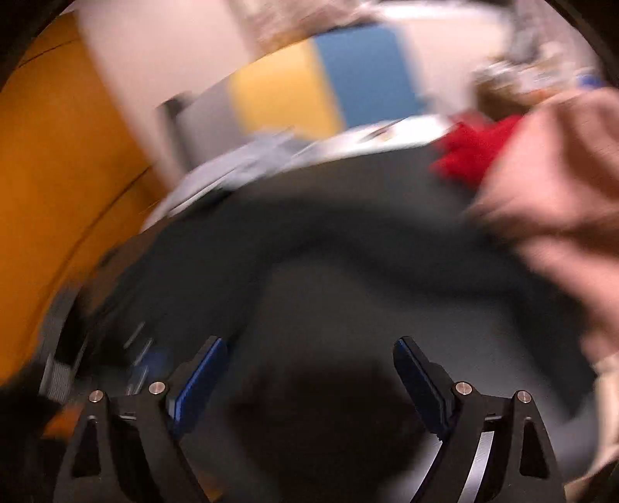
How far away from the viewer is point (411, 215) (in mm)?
279

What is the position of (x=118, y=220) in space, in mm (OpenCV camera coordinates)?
(-1121, -302, 1061)

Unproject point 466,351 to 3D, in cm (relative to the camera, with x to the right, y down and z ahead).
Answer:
(12.9, 6.6, 15.7)

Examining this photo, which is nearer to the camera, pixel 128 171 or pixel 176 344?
pixel 176 344

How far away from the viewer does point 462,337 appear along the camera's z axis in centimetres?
16.6

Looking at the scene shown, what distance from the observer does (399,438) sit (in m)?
0.133

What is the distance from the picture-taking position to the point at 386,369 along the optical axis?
0.174 meters

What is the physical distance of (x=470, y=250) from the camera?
212mm

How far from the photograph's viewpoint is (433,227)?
0.253 meters

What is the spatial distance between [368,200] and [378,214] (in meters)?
0.041

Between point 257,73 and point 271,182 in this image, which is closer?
point 271,182

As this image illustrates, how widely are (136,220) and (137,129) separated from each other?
690 millimetres

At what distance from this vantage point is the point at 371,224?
0.955ft

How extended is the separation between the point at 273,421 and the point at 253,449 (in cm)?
3.4

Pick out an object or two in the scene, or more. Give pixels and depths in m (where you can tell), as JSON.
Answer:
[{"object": "orange wooden door", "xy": [50, 185]}, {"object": "colour-block panel", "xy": [321, 89], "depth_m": 0.750}]

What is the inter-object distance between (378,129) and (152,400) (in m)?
0.856

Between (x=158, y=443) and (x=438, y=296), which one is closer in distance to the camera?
(x=158, y=443)

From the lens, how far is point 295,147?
0.839 m
